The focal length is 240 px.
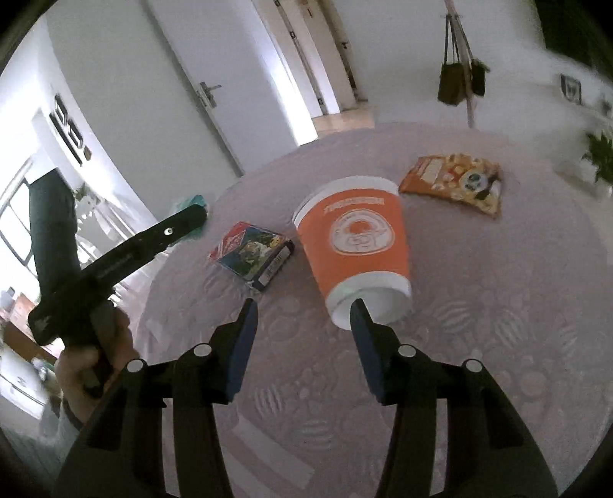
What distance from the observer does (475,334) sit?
11.9cm

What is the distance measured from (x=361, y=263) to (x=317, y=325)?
0.239 feet

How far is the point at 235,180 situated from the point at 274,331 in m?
1.536

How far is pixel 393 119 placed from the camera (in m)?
1.434

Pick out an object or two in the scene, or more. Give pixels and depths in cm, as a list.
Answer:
- card box (253, 255): 22.5 cm
- orange snack bag (456, 180): 20.3 cm
- orange paper cup (356, 238): 13.0 cm

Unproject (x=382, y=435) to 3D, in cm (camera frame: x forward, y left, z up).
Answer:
(10.1, -4.5, -11.0)

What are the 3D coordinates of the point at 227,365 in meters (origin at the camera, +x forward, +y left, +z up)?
(0.070, 0.027, -0.040)

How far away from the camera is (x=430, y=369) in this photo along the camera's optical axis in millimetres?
61

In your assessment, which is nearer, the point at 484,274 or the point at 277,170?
the point at 484,274

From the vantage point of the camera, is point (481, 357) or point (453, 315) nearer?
point (481, 357)

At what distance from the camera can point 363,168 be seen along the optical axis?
0.287 meters

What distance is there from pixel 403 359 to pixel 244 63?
1880 millimetres

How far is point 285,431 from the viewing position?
0.405 ft

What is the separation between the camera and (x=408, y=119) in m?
1.365

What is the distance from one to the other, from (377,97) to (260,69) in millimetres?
909

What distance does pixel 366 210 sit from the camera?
141 millimetres

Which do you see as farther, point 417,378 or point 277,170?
point 277,170

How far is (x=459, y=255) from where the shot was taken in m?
0.161
